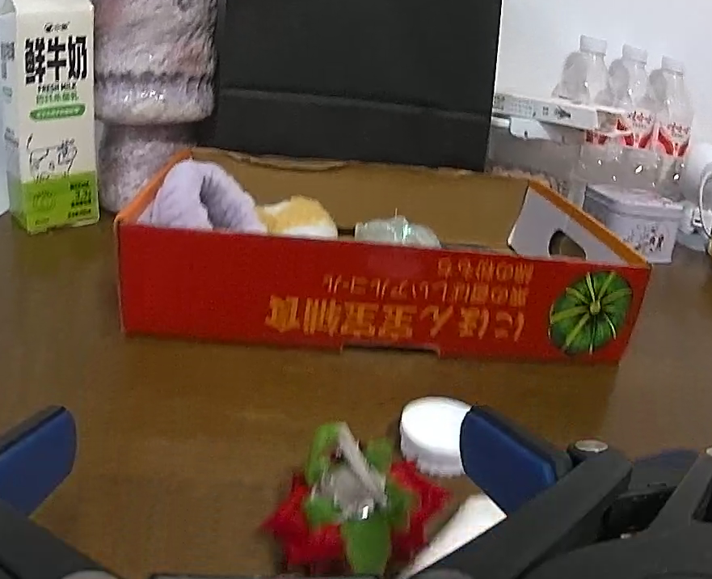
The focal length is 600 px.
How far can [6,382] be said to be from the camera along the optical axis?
0.277 meters

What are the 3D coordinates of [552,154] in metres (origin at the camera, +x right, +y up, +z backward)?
(0.203, 0.133, -0.582)

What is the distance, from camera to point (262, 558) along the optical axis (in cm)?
20.7

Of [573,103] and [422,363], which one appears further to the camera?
[573,103]

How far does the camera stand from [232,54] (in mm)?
501

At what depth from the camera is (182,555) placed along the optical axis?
0.201 metres

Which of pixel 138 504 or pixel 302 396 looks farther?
pixel 302 396

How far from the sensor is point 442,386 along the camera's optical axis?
334 mm

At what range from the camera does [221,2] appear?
531mm

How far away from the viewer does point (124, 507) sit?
0.713ft

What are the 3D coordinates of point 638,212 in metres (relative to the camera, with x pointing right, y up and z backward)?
(0.297, 0.076, -0.576)

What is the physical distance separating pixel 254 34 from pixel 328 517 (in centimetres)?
43.7

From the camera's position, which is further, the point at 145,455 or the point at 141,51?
the point at 141,51

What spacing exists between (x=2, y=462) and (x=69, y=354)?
0.779ft

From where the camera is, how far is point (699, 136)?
700 mm

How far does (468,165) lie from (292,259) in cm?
28.9

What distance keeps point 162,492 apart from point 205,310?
0.129 metres

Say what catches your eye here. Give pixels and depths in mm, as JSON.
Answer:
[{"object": "red-green ornament", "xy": [357, 505], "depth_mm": 188}, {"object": "orange box", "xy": [377, 298], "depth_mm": 341}]
